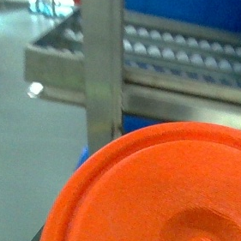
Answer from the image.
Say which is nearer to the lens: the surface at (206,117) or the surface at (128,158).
The surface at (128,158)
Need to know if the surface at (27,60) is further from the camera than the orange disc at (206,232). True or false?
True
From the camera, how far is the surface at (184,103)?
624 millimeters
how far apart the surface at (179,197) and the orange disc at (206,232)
9 millimeters
